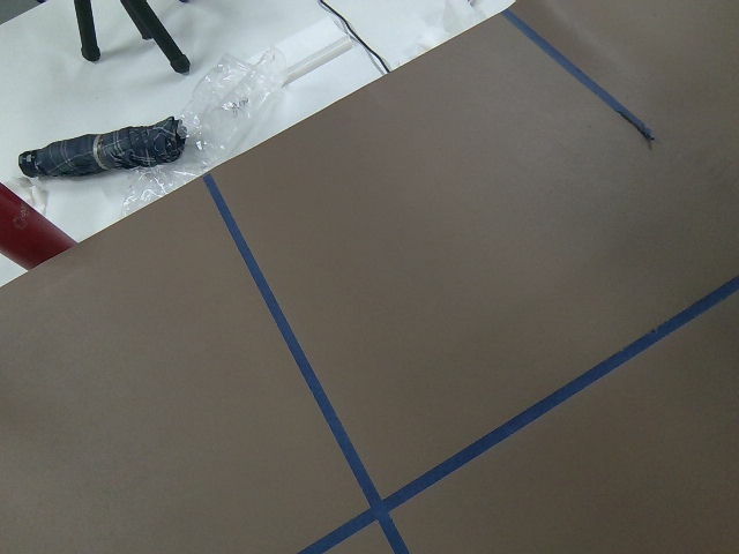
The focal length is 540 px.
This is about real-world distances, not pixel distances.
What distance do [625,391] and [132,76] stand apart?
2.738 feet

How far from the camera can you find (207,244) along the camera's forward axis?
1.832 feet

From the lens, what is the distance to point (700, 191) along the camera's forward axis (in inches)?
19.37

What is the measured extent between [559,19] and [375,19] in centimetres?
31.3

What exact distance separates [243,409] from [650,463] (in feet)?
1.08

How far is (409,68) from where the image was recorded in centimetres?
62.0

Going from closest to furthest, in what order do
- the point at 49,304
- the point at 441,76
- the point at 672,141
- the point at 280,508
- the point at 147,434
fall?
the point at 280,508 < the point at 147,434 < the point at 672,141 < the point at 49,304 < the point at 441,76

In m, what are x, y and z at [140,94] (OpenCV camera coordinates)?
(-0.358, -0.290, 0.836)

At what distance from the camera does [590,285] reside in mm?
469

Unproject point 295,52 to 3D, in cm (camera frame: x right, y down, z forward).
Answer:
(-11.4, -34.5, 81.4)

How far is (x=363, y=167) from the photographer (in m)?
0.57

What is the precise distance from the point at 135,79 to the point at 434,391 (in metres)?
0.72

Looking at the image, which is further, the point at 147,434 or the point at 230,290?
the point at 230,290

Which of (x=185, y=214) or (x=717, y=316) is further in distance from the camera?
(x=185, y=214)

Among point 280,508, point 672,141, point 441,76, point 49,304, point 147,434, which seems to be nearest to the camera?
point 280,508

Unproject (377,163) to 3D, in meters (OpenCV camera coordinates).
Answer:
(0.007, -0.124, 0.568)

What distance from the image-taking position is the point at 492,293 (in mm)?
481

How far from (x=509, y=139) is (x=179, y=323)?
14.96 inches

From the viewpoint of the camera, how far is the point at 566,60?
588 mm

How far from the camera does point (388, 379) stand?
0.46 metres

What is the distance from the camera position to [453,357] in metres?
0.46

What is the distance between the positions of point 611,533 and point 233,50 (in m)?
0.81
